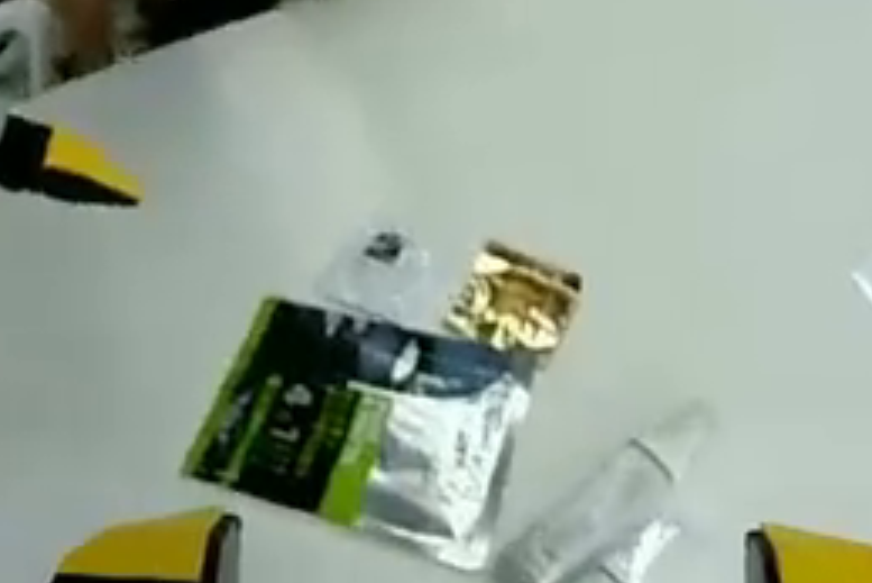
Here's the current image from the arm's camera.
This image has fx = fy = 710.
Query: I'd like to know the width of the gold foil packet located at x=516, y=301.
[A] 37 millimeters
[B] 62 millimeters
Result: [B]
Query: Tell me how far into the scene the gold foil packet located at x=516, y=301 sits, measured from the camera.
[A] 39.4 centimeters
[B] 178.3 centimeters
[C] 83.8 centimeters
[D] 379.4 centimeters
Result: [A]
